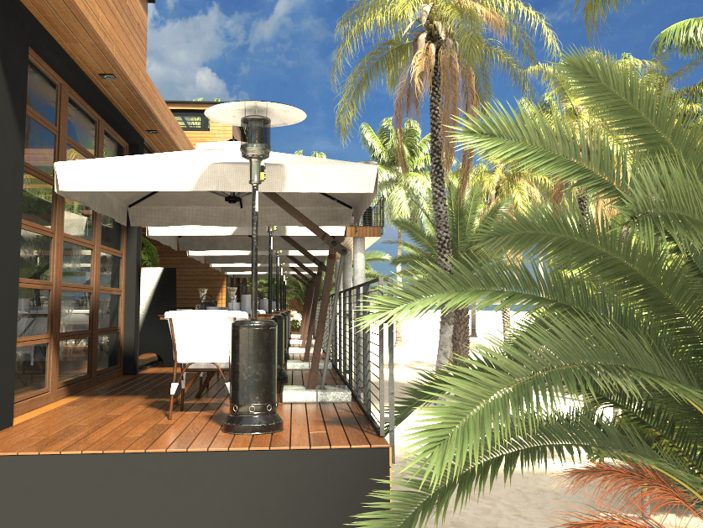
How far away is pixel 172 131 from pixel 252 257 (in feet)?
16.5

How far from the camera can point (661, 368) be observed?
371cm

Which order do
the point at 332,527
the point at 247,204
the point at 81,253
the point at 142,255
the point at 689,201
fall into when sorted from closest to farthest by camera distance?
the point at 689,201
the point at 332,527
the point at 81,253
the point at 247,204
the point at 142,255

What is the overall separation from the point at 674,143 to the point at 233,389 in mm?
3249

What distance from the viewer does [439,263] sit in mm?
20064

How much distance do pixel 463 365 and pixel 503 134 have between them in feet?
5.99

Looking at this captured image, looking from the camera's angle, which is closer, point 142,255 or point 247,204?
point 247,204

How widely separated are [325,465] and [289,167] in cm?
225

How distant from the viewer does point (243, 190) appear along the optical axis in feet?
18.1

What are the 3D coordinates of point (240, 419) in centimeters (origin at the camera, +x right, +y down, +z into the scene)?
(-71, 99, 483)

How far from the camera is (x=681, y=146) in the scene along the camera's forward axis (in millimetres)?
4686

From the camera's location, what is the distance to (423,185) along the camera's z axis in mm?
50943

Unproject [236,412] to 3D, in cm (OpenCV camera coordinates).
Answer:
(-75, 96, 487)

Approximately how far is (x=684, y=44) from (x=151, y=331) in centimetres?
2406

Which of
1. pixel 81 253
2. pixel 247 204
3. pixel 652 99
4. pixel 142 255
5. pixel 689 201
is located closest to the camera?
pixel 689 201

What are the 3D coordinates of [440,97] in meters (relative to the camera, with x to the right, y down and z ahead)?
(2.45, -4.56, 20.22)

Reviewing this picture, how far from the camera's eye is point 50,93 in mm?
6343

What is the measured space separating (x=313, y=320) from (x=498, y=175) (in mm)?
21067

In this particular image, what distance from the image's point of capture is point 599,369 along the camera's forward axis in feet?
10.9

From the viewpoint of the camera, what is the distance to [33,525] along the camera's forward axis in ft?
13.9

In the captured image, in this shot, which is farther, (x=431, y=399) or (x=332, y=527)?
(x=431, y=399)

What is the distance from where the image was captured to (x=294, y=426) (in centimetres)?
510

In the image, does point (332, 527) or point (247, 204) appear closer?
point (332, 527)
